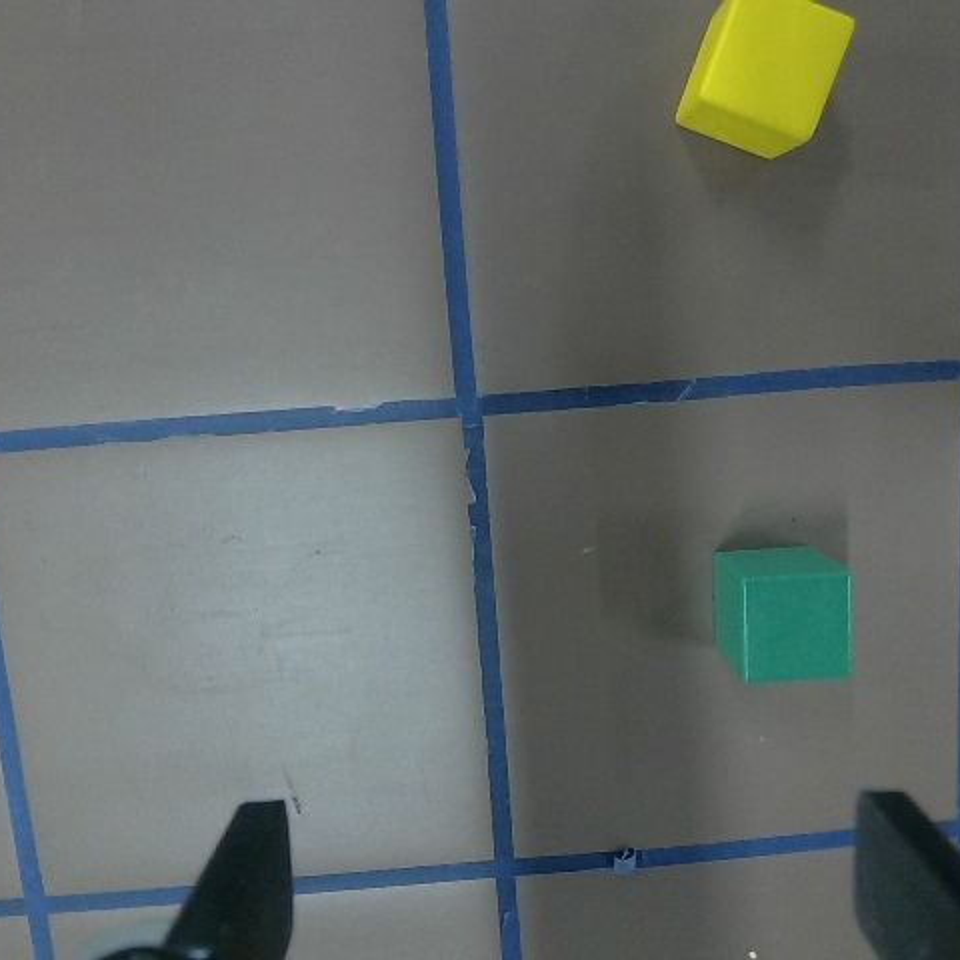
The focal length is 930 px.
hand move to the yellow block at pixel column 771, row 59:
right 0.096 m / up 0.202 m / forward 0.233 m
sideways alignment to the green block at pixel column 783, row 601:
right 0.113 m
the green block at pixel column 783, row 601 camera distance:
0.408 m
